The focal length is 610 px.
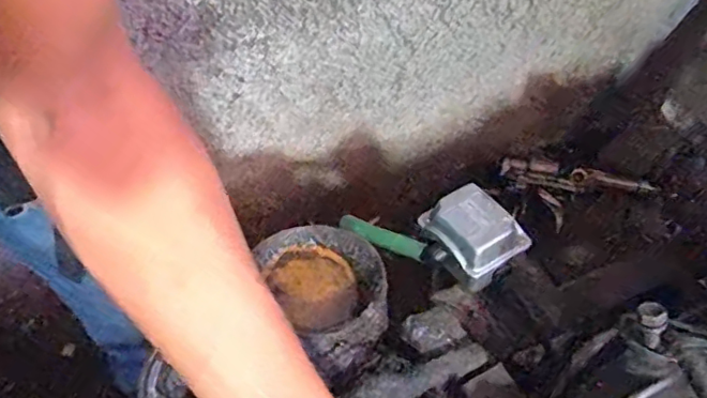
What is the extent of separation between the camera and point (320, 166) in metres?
1.254

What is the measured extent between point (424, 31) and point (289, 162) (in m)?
0.356

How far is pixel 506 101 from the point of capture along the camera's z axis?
4.389 feet

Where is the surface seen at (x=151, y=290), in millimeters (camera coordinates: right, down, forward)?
(-102, 46, 311)

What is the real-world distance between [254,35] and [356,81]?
0.754 ft

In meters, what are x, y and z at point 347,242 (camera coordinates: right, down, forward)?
(-0.005, 0.038, 0.541)

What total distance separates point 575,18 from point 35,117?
114.0 cm

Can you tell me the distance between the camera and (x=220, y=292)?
320mm

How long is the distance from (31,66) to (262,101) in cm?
80.6

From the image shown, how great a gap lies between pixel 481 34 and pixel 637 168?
511 mm

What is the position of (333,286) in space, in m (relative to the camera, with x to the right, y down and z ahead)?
(-0.017, 0.074, 0.523)

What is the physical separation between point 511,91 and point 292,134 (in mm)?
492

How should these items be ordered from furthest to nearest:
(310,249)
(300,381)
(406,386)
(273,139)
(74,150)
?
(273,139)
(310,249)
(406,386)
(300,381)
(74,150)

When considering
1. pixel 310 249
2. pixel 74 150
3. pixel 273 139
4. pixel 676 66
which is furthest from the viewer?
pixel 676 66

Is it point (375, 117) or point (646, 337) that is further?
point (375, 117)

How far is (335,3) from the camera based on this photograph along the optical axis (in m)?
0.985

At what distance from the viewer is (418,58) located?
3.755 ft

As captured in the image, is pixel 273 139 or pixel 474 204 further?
pixel 273 139

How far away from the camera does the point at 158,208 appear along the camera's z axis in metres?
0.307

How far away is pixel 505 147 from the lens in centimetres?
140.8

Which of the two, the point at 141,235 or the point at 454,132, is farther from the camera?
the point at 454,132

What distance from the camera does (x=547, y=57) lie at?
4.195 ft

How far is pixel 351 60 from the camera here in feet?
3.575
